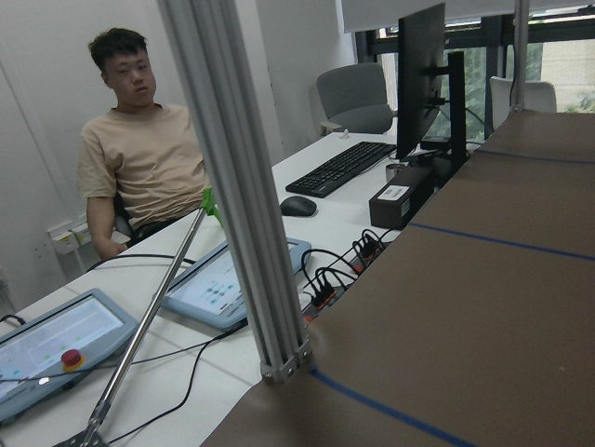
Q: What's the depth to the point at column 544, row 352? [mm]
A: 508 mm.
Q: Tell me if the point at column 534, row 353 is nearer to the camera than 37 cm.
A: No.
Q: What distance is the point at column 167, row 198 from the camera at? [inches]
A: 62.2 in.
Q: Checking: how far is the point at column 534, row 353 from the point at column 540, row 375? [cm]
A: 3.4 cm.
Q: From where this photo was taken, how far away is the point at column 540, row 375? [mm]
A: 481 mm.
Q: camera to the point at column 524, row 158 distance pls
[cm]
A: 100.4 cm.
